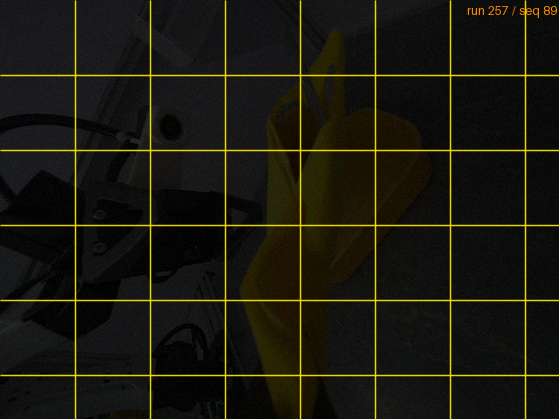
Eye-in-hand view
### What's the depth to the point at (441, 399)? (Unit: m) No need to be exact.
0.24

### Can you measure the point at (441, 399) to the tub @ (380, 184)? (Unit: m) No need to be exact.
0.25

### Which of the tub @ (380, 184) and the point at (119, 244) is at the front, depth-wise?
point at (119, 244)

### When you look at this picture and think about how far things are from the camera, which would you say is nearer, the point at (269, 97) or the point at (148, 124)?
point at (148, 124)

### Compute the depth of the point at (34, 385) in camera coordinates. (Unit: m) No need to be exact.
0.35

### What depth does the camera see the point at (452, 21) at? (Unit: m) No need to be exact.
0.37

